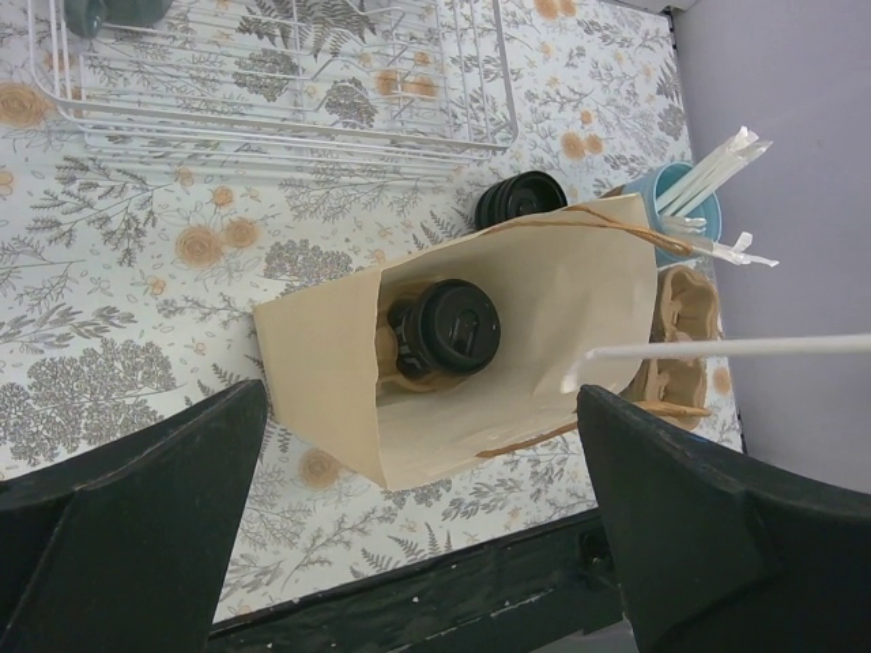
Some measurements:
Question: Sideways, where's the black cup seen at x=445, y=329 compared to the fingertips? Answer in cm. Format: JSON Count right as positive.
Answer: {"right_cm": 1.8}

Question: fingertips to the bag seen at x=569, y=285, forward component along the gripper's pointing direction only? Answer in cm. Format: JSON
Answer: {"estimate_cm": 22.2}

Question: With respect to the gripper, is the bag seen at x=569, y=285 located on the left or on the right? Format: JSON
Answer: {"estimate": "right"}

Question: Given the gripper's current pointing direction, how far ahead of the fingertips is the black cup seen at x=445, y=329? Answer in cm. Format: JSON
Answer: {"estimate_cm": 21.6}

